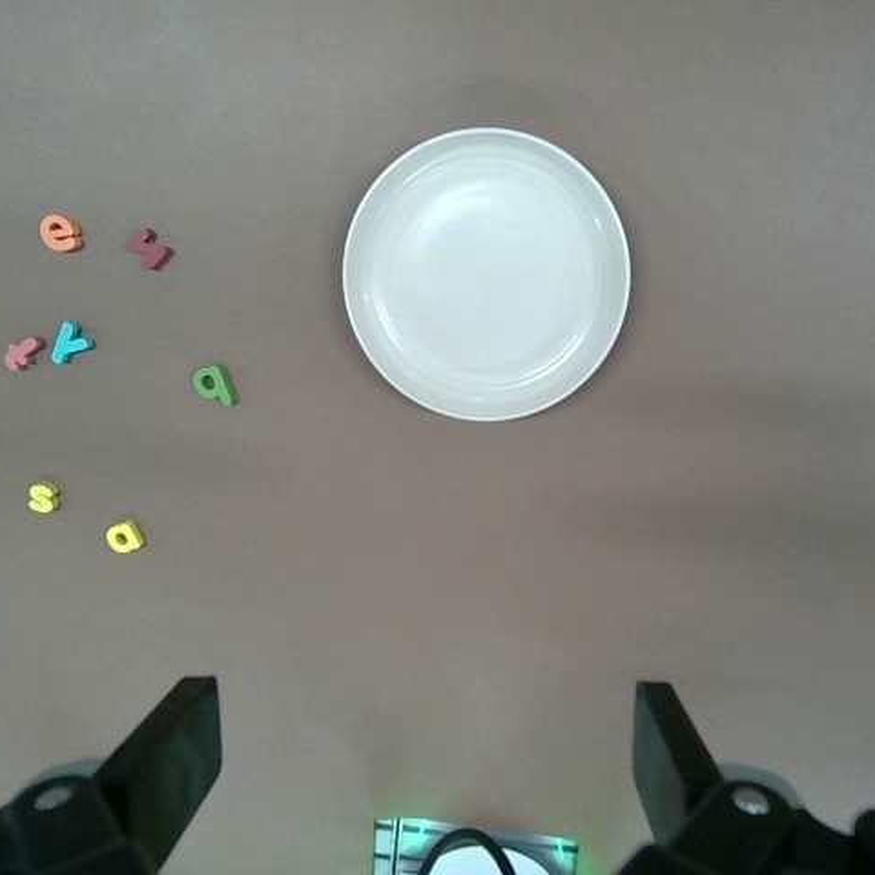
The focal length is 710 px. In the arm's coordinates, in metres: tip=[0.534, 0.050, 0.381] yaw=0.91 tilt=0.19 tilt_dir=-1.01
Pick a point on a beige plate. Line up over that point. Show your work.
Beige plate: at (487, 276)
Going straight down, the gripper lands at: (493, 373)
Gap right in the image ≈ -0.003 m
Gap up in the image ≈ 0.071 m
Image right, in the arm's axes = (cos(yaw), sin(yaw)) = (cos(0.91), sin(0.91)) = (0.614, 0.790)
Image up, in the arm's axes = (-sin(yaw), cos(yaw)) = (-0.790, 0.614)
Move = gap right · image right + gap up · image up = -0.003 · (0.614, 0.790) + 0.071 · (-0.790, 0.614) = (-0.058, 0.041) m
Target = tip + move = (0.534, 0.050) + (-0.058, 0.041) = (0.476, 0.091) m
Distance to move = √((-0.058)² + 0.041²) = 0.071 m
Already lined up (within 0.02 m)? 0.071 ≥ 0.02, so no
